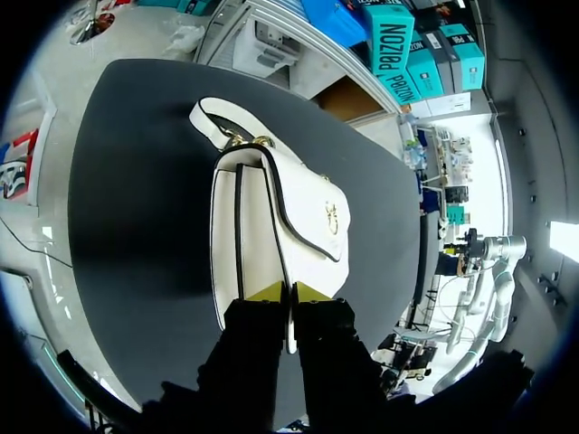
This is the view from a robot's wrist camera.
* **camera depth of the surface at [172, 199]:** 16.3 centimeters
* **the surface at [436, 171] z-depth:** 366.5 centimeters
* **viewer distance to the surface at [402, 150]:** 337.8 centimeters
